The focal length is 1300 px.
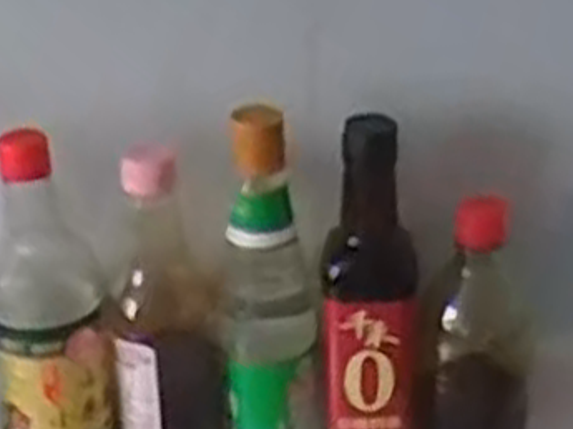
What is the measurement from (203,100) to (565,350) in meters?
0.322

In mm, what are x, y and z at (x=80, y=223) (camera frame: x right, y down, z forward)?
(-122, 6, 787)

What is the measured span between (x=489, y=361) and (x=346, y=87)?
0.680 ft

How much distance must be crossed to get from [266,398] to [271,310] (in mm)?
57

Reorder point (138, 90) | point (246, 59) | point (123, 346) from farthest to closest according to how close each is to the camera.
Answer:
point (138, 90) → point (246, 59) → point (123, 346)

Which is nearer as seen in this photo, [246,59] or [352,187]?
[352,187]

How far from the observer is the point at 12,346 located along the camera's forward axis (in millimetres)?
783

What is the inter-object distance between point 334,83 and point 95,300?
221mm

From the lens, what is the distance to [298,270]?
82.4 cm

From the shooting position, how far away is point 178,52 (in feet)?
3.099

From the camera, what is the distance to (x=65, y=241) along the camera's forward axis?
2.607 ft

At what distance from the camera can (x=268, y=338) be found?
0.829 meters

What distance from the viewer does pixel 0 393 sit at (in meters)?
0.804

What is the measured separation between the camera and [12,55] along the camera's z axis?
104.8 centimetres

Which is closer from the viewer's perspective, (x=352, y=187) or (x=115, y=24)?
(x=352, y=187)

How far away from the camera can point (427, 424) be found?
857 mm

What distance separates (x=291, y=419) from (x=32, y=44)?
386 mm

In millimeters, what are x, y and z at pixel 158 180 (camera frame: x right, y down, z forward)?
(-74, -19, 764)

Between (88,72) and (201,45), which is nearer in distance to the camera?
(201,45)

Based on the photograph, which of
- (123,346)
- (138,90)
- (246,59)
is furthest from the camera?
(138,90)

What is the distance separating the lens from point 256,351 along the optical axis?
32.37 inches

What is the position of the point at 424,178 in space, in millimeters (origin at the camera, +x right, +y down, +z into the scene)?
(98, -25, 922)
